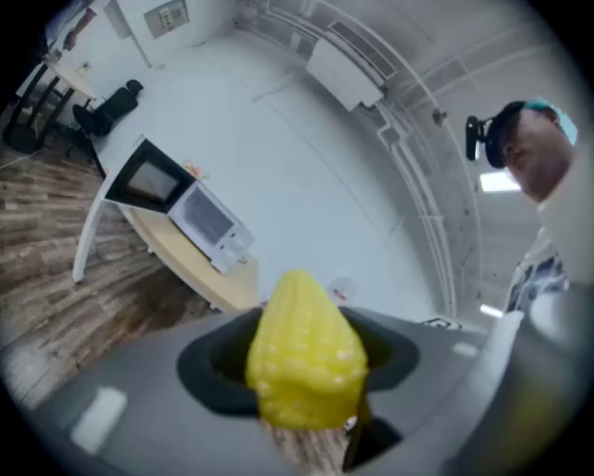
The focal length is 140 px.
Q1. Relative to point (259, 137), how far back does point (389, 280) sit?
[A] 1.30 metres
[B] 0.67 metres
[C] 0.35 metres
A1. [B] 0.67 metres

Q2. What's the depth to point (259, 163)?
[A] 0.67 metres
[B] 1.41 metres
A2. [B] 1.41 metres

Q3. Is point (365, 291) more in the foreground than point (416, 305)?
[A] Yes
[B] No
A3. [A] Yes

Q4. Looking at this photo, what's the depth of point (401, 237)?
[A] 0.73 metres
[B] 1.22 metres
[C] 2.05 metres
[D] 0.44 metres
A4. [C] 2.05 metres

